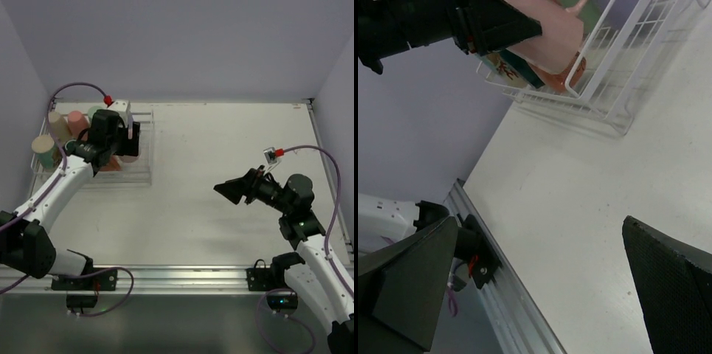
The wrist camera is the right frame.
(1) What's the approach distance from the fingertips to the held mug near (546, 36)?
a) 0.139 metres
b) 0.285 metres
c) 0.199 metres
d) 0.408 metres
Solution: b)
